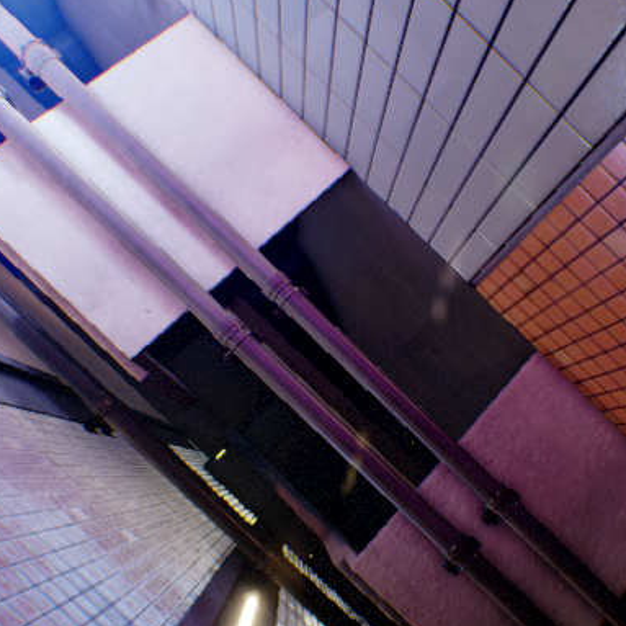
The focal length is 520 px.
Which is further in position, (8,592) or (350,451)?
(350,451)

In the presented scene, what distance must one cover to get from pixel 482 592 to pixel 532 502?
92cm

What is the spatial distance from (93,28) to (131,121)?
12.3 feet

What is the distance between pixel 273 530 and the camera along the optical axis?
10629mm

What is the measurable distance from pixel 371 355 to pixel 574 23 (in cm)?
702

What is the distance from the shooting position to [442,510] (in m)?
4.33

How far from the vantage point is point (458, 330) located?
585 centimetres

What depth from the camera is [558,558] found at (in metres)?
3.82

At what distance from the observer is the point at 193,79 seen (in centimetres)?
546

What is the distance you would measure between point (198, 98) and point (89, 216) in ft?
4.91

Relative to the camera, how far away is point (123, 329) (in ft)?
15.5

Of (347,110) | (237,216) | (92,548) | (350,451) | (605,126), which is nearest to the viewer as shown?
(605,126)

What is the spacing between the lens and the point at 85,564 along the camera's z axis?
9.81 feet

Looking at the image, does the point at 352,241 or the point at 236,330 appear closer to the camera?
the point at 236,330

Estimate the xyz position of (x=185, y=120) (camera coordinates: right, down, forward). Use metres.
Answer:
(-1.10, -1.71, 5.33)

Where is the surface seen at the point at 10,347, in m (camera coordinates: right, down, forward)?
(-3.38, 0.46, 6.62)

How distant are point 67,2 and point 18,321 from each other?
181 inches

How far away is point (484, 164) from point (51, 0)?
7388mm

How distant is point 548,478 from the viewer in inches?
175

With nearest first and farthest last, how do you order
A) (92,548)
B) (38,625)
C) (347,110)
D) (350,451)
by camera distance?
(38,625)
(92,548)
(350,451)
(347,110)

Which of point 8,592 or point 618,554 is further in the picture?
point 618,554

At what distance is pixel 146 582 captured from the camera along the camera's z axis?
339 cm

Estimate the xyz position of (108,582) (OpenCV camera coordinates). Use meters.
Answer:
(-1.14, 1.54, 2.99)
